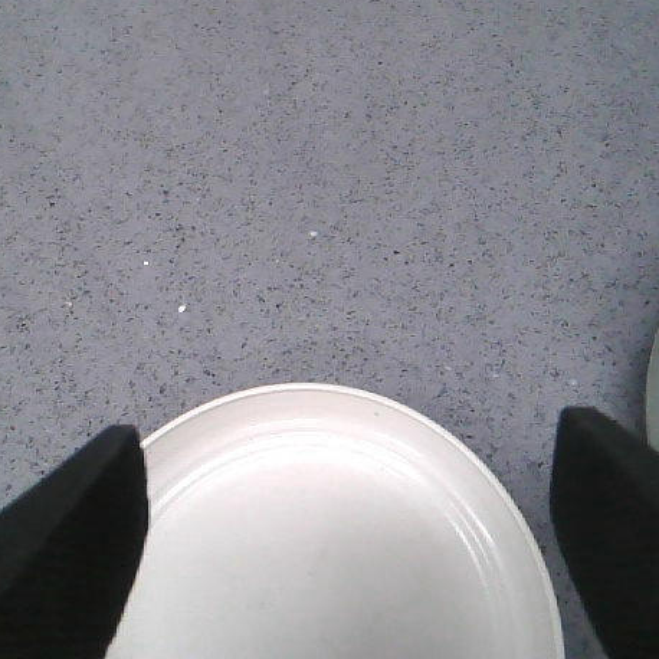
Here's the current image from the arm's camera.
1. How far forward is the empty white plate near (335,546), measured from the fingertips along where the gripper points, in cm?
I'd say 13.9 cm.
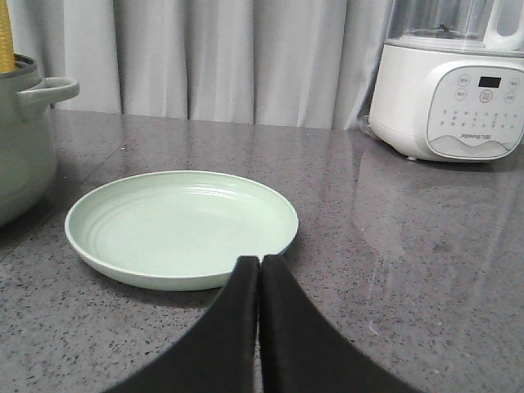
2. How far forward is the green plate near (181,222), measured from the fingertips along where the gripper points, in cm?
I'd say 24.8 cm.
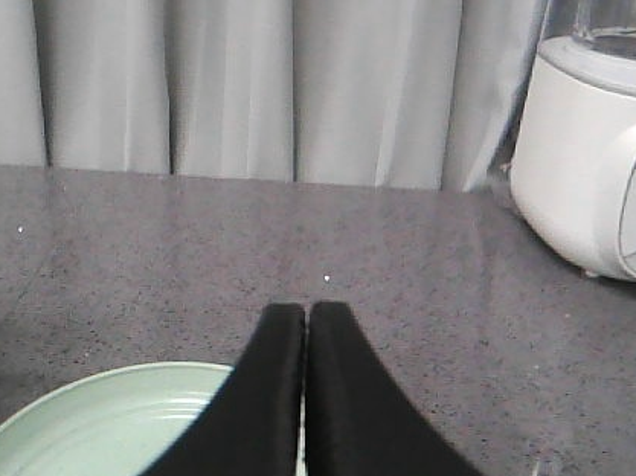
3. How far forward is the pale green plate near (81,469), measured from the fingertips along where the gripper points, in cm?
I'd say 21.4 cm.
